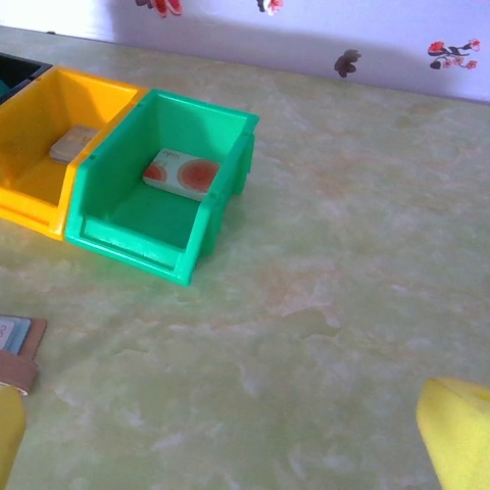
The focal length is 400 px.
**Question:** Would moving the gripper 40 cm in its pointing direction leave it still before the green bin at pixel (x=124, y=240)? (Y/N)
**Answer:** N

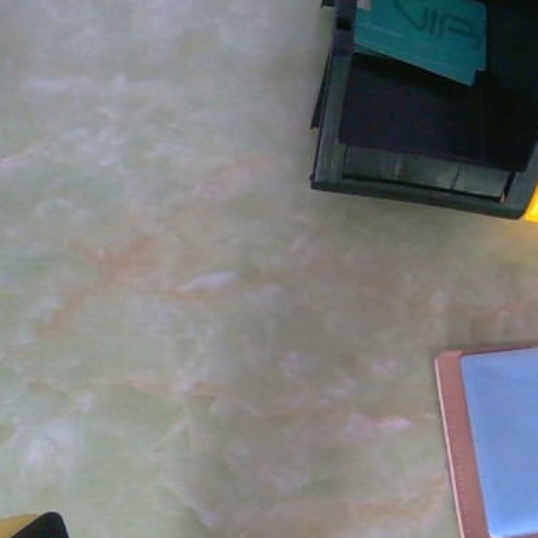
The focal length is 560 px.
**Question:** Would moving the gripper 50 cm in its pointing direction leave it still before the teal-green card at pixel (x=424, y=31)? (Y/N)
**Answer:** N

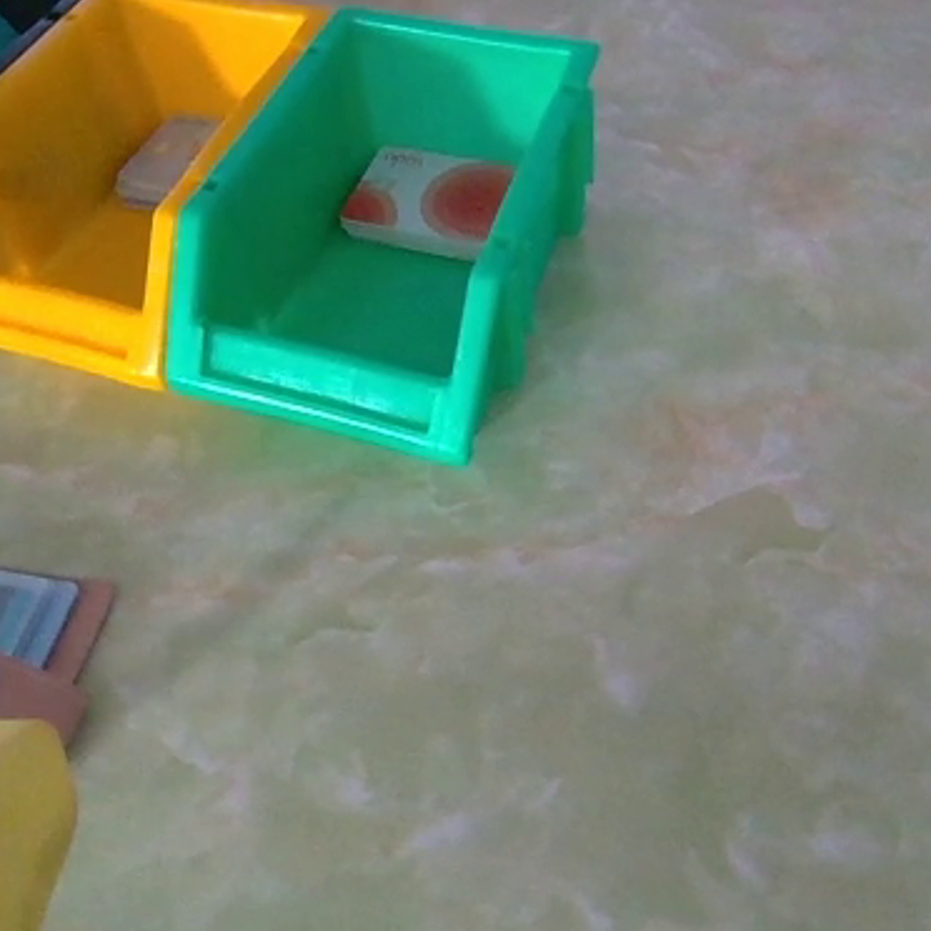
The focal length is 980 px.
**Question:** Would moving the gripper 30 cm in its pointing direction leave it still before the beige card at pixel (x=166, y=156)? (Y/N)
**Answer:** Y

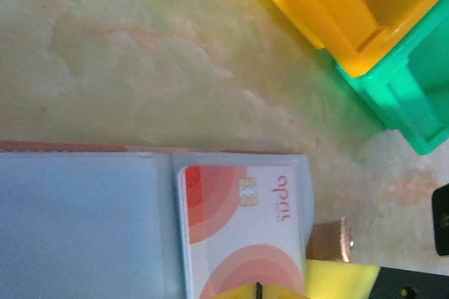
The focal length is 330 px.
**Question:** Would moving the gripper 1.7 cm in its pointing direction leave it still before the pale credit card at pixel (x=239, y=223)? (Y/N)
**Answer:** Y

